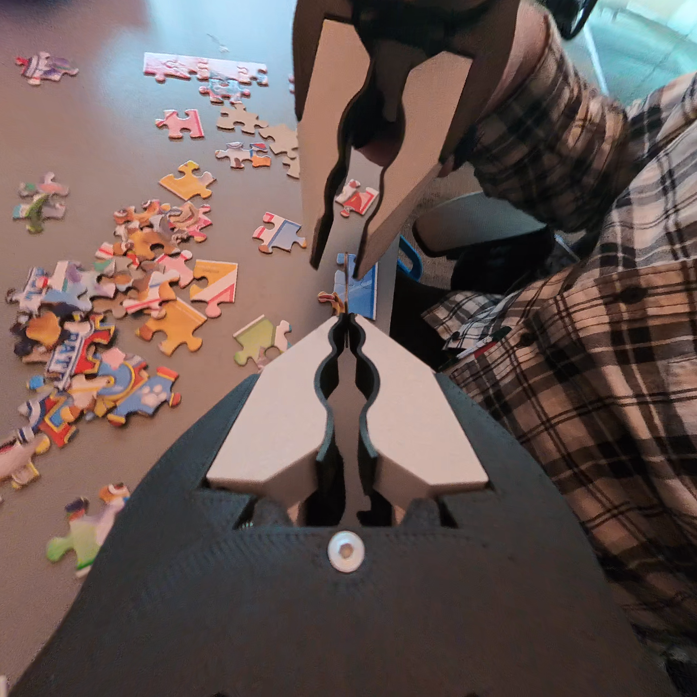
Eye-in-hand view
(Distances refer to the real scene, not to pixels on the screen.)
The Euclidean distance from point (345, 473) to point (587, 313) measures 0.208 meters.
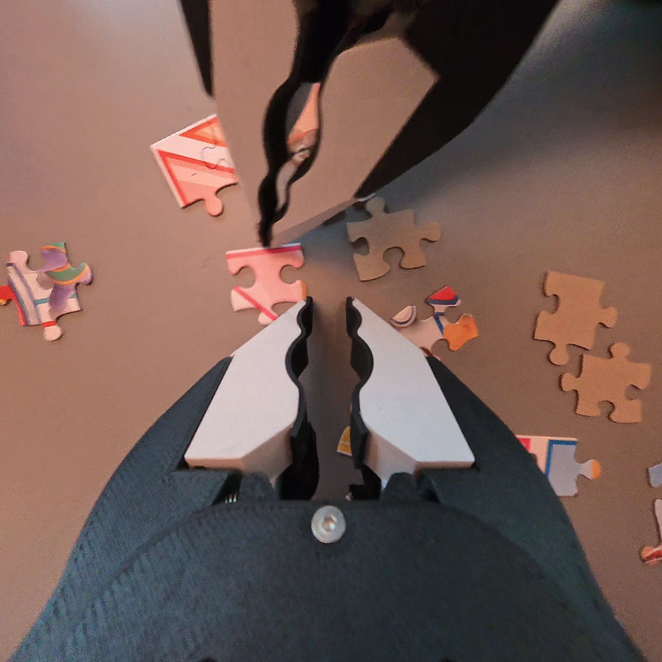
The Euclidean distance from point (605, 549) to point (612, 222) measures 0.186 meters.
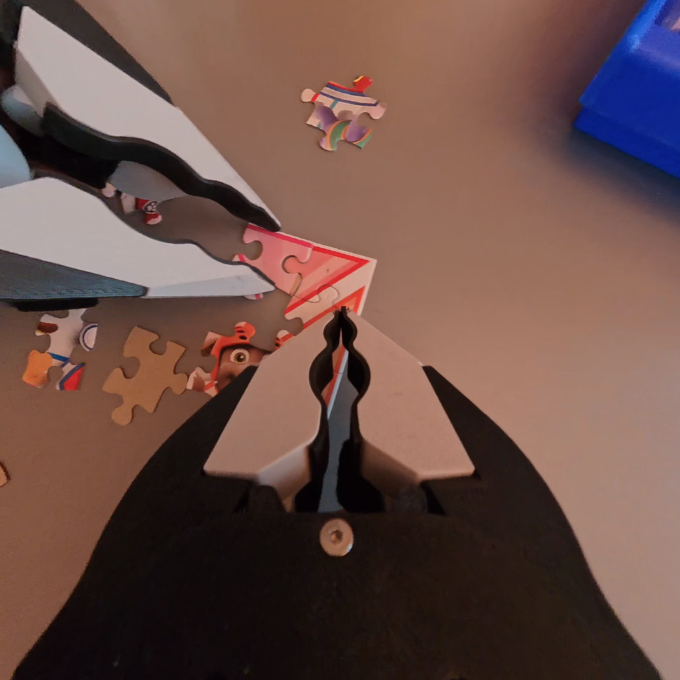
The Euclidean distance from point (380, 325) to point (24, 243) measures 0.135 meters.
